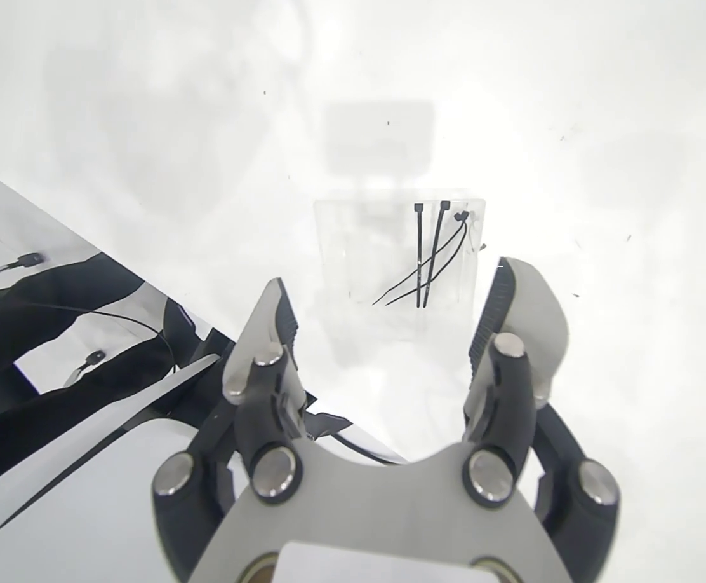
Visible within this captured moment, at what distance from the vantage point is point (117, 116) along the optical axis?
0.665ft

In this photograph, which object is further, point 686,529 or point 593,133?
point 686,529

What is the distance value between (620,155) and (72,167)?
14.52 inches

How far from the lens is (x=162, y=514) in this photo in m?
0.069

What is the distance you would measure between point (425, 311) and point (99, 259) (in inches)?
38.64

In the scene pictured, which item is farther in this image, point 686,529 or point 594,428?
point 686,529

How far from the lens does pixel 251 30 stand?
0.520 ft

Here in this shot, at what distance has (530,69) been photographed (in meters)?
0.133

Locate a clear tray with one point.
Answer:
[348,245]

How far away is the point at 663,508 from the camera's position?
24.7cm

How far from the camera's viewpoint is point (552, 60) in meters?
0.128

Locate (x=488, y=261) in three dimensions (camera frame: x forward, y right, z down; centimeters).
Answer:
(18.4, 9.4, -2.1)

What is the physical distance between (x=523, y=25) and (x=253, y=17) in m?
0.145

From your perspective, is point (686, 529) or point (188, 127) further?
point (686, 529)

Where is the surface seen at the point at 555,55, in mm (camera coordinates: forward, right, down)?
(127, 106, -123)

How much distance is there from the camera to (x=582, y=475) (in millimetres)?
62

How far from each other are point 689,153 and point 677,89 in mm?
35

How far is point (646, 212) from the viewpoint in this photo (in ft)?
0.482
